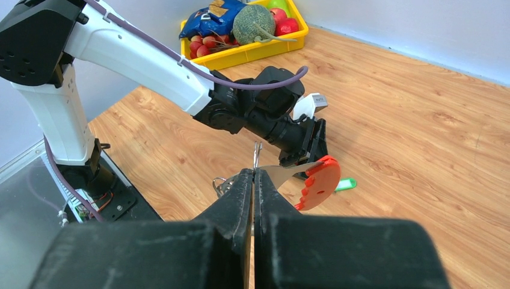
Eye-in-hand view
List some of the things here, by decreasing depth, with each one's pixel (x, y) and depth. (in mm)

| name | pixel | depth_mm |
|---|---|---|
| red apple | [278, 14] | 766 |
| red apple | [210, 41] | 754 |
| blue snack bag | [218, 18] | 749 |
| yellow plastic basket | [243, 54] | 741 |
| red apple | [287, 26] | 736 |
| green melon | [254, 23] | 691 |

